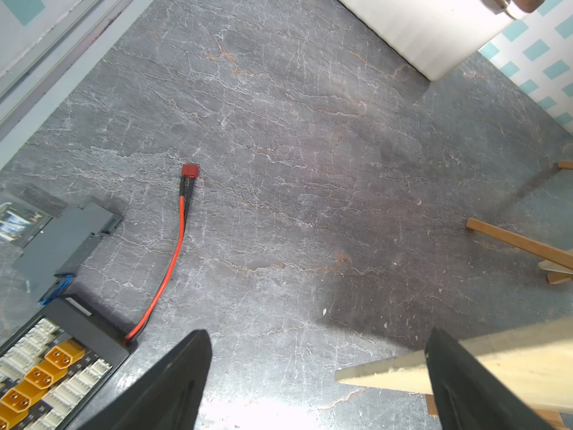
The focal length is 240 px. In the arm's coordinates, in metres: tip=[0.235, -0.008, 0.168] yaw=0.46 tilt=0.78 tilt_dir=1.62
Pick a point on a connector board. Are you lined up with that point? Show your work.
Connector board: pixel (35, 371)
Where the gripper would land if lowered vertically: (259, 299)
Gap right in the picture ≈ -0.149 m
Gap up in the picture ≈ -0.035 m
Picture right, in the arm's axes = (cos(yaw), sin(yaw)) = (cos(0.46), sin(0.46)) = (0.896, 0.444)
Picture up, in the arm's axes = (-sin(yaw), cos(yaw)) = (-0.444, 0.896)
Move = gap right × picture right + gap up × picture up = -0.149 × (0.896, 0.444) + (-0.035) × (-0.444, 0.896) = (-0.118, -0.098) m
New position = tip + move = (0.235, -0.008) + (-0.118, -0.098) = (0.117, -0.106) m
Length of the move = √((-0.118)² + (-0.098)²) = 0.153 m
Lined up (within 0.02 m)? 0.153 ≥ 0.02, so no
